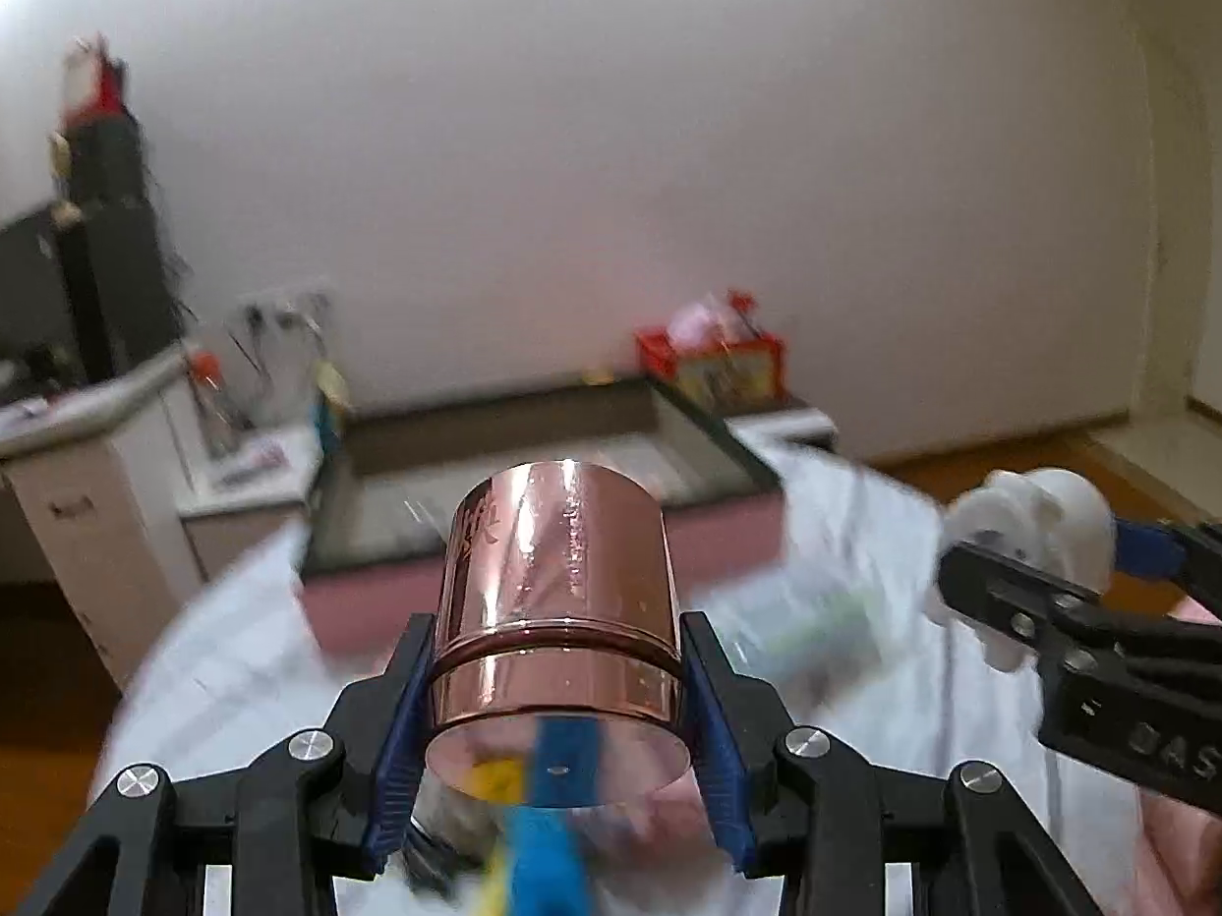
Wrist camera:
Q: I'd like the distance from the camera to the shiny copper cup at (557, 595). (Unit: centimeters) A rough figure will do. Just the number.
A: 9
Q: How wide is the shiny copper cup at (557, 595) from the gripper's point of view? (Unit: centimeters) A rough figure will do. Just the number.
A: 4
